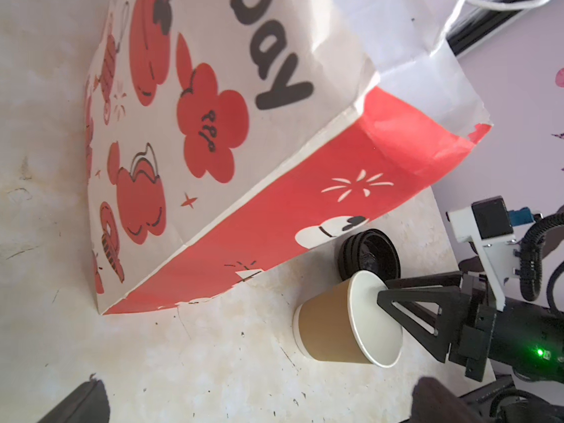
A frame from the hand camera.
When listing objects in order starting from the image's right edge, does the black lid come before or after the gripper?
[1] before
[2] after
[1] before
If you pull the black lid toward the centre of the photo, on which side of it are you, left or right?
[1] right
[2] left
[2] left
